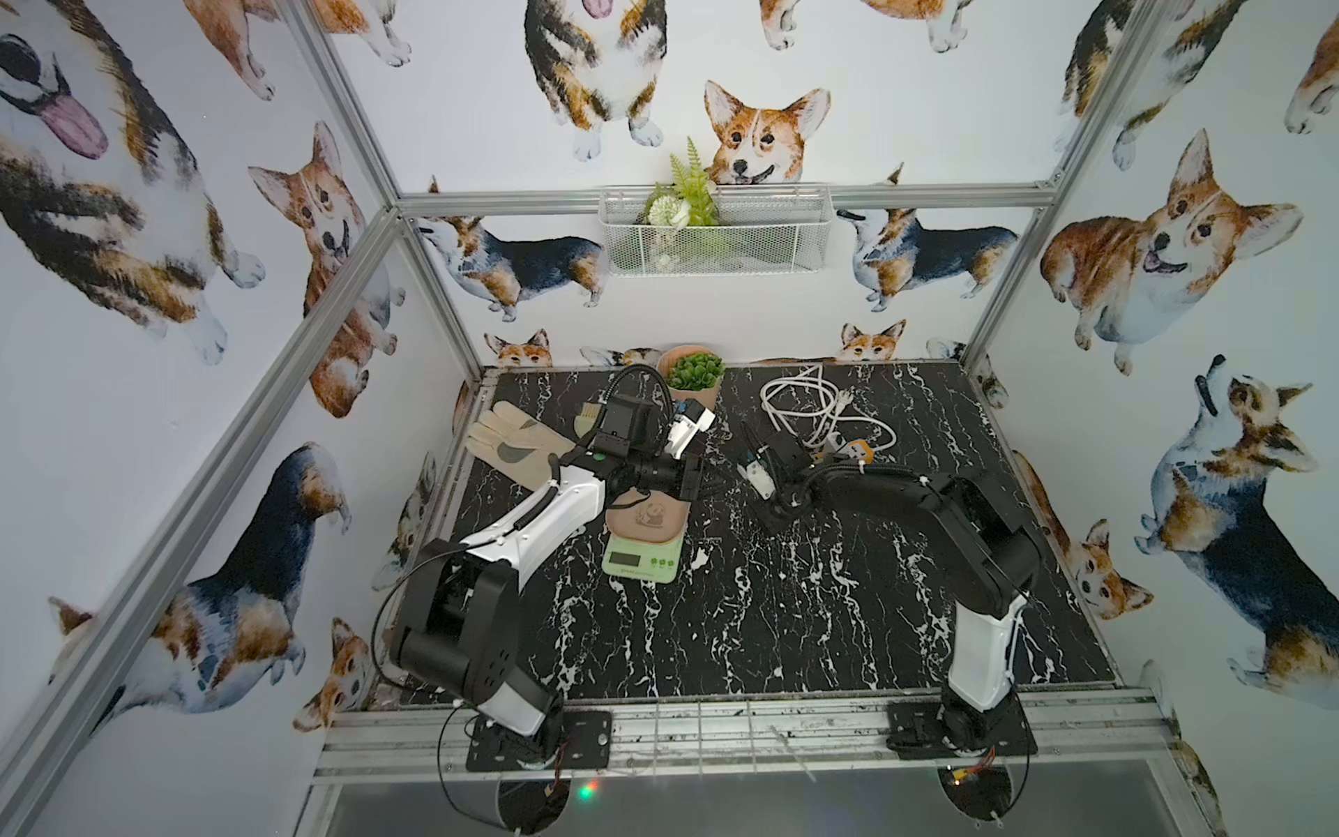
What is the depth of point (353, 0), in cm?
73.3
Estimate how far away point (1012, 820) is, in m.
0.697
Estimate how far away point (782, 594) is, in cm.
89.0
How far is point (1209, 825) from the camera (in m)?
0.691
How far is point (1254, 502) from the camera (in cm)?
64.4
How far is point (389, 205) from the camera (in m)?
0.919
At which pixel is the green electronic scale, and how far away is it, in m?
(623, 558), 0.914 m
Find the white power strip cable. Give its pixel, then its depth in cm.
(807, 404), 117.3 cm
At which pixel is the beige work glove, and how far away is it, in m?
(509, 440), 1.090 m
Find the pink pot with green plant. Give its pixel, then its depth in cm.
(691, 371), 104.4 cm
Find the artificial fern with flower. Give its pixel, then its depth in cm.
(687, 201), 83.3 cm
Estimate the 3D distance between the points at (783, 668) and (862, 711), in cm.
12.8
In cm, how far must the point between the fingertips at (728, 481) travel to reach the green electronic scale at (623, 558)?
25.3
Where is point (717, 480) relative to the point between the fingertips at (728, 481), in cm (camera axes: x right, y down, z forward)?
-1.6, 0.0, 1.1
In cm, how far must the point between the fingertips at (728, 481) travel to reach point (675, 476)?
10.3
